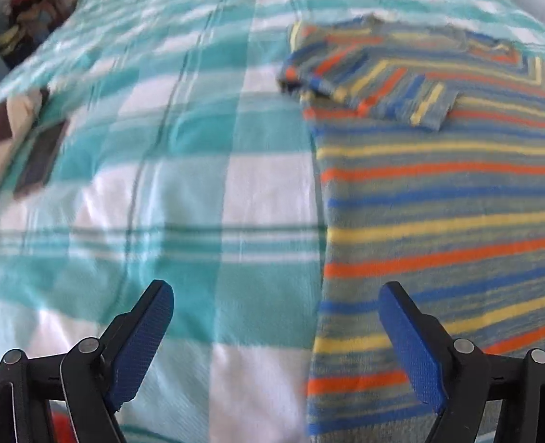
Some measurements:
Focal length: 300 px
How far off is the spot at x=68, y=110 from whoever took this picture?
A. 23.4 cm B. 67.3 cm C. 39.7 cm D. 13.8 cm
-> C
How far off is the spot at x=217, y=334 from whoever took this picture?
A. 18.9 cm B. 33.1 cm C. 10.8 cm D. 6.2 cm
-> A
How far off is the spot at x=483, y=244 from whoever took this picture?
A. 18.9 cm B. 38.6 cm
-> A
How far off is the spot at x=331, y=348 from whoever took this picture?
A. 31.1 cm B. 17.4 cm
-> B
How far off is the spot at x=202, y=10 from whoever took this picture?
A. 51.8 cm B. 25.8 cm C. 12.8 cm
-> A
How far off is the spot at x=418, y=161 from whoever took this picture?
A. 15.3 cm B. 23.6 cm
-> B
